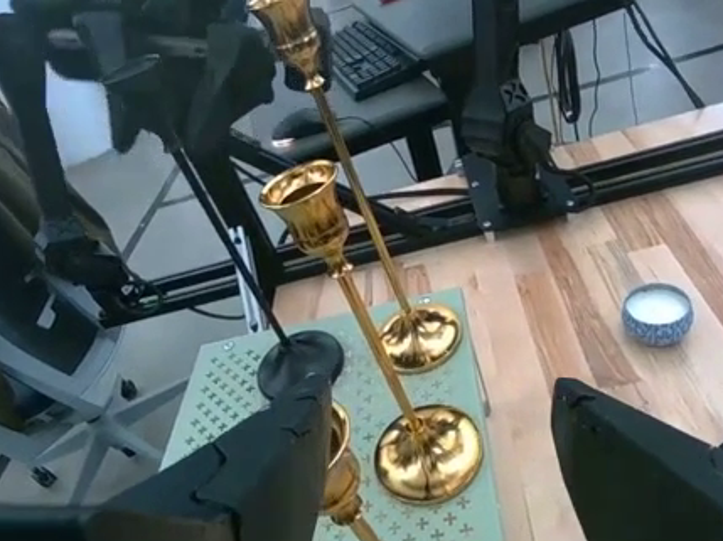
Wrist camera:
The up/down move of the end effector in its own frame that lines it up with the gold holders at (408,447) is 134 mm down.
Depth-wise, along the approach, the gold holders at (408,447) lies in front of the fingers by 174 mm.
